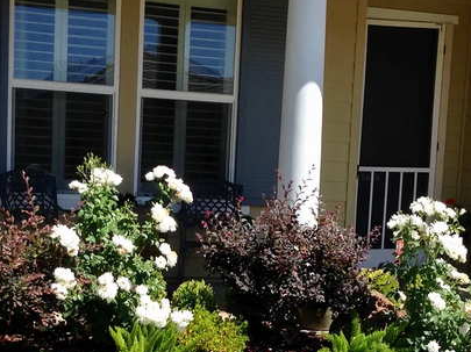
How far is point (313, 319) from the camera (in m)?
5.523
